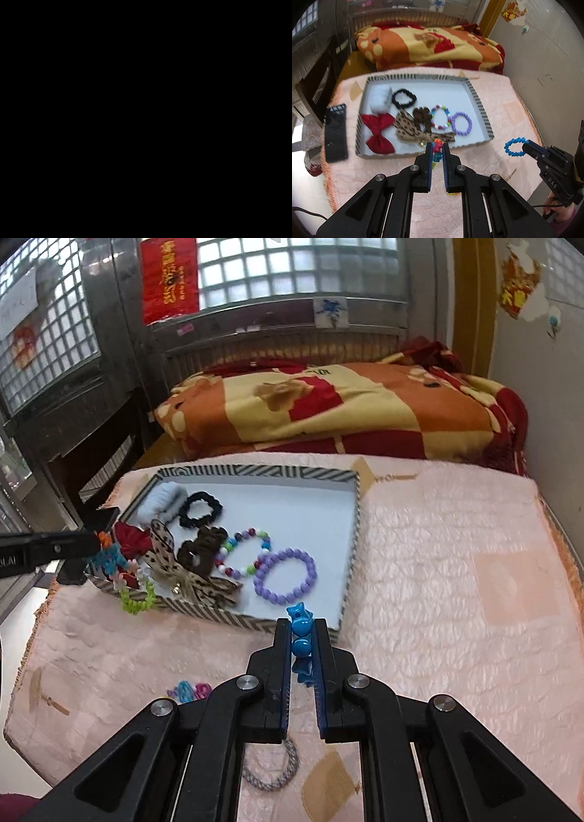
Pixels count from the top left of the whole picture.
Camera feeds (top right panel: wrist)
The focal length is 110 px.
I'd like the distance from the camera to point x=435, y=89. Answer in mm. No need to be exact. Spell it out.
=> three hundred forty-four millimetres
What's the camera depth reading for the striped tray at x=482, y=110 (mm)? No need to be exact. Spell it out.
=> three hundred nine millimetres
Please report how much more distance separates the camera from point x=443, y=95 than from point x=415, y=130. Answer in mm. No need to be exact. Spell it out.
=> one hundred six millimetres
Tell me which of point x=356, y=73 and point x=444, y=197 is more distant from the lens.
=> point x=356, y=73
Let me check the distance from point x=415, y=130 to the striped tray at x=482, y=110. Answer in mm. No need to be exact. Spell it out.
=> two hundred millimetres
Which has more distance from the camera: point x=384, y=136 or point x=481, y=30?
=> point x=481, y=30
